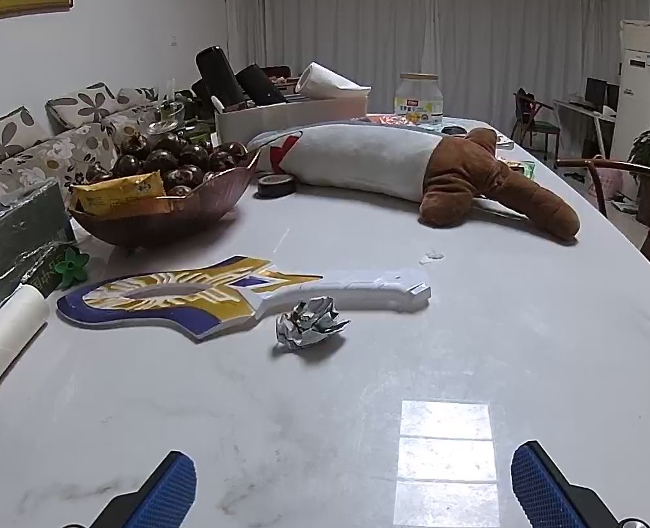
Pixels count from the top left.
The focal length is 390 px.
Range to the surface at column 311, row 91?
(1) 272 mm
(2) 570 mm
Answer: (2) 570 mm
The surface at column 469, row 447 to the surface at column 311, row 91, how far?
(1) 2115 mm
(2) 278 mm
(3) 1076 mm
(4) 547 mm
Answer: (4) 547 mm
From the camera, how far is the surface at column 536, row 338?
(1) 230 mm
(2) 357 mm
Answer: (1) 230 mm
What's the depth of the surface at column 393, row 15 in this frame?
(1) 1578 mm
(2) 3834 mm
(3) 5975 mm
(4) 2460 mm
Answer: (2) 3834 mm
Is the surface at column 469, row 447 or is the surface at column 196, row 31 the farther one from the camera?
(1) the surface at column 469, row 447
(2) the surface at column 196, row 31
Answer: (2) the surface at column 196, row 31
